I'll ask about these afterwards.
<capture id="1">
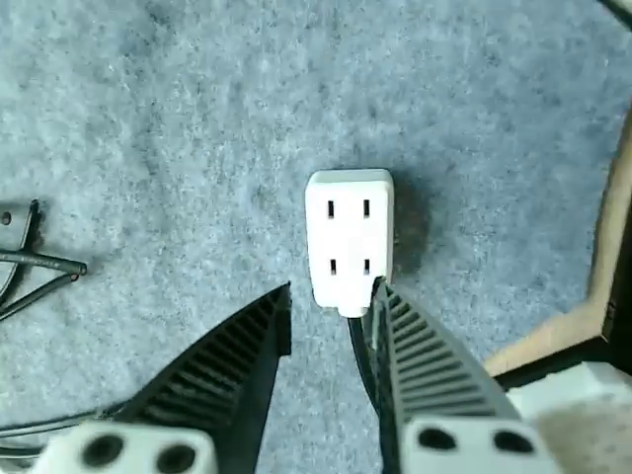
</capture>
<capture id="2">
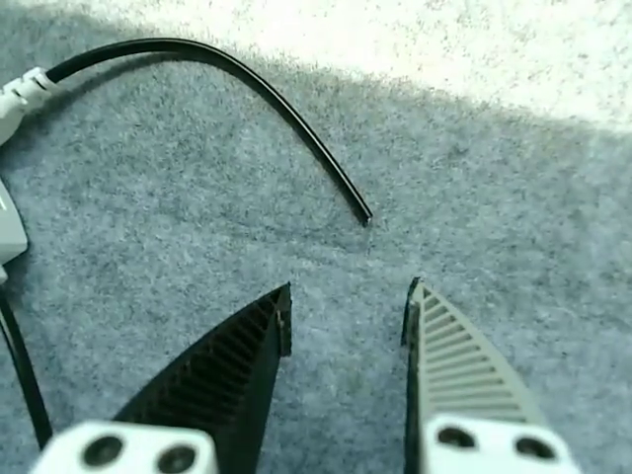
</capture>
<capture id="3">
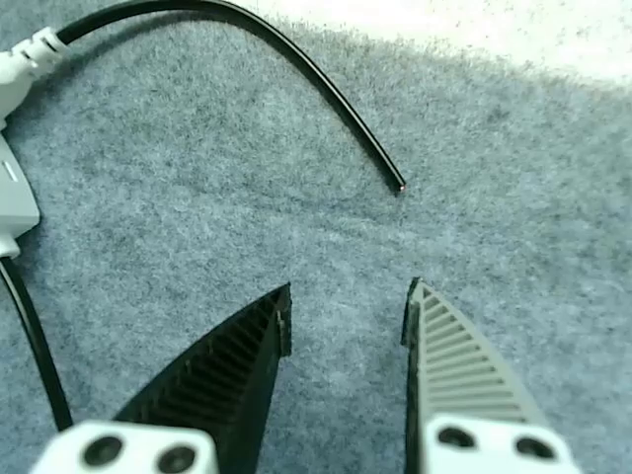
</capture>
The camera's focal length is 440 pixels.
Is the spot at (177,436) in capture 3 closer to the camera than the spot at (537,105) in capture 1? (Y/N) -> Y
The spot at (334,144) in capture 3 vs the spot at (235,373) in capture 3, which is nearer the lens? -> spot at (235,373) in capture 3
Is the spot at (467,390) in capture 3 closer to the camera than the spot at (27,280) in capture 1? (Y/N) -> Y
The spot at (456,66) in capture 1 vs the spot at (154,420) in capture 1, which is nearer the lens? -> spot at (154,420) in capture 1
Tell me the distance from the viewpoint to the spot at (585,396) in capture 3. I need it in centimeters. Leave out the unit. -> 13.0
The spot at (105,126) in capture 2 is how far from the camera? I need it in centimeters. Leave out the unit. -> 15.0
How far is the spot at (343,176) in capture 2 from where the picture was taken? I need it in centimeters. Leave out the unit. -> 13.6
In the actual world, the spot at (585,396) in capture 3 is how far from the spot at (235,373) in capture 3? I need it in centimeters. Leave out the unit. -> 10.3
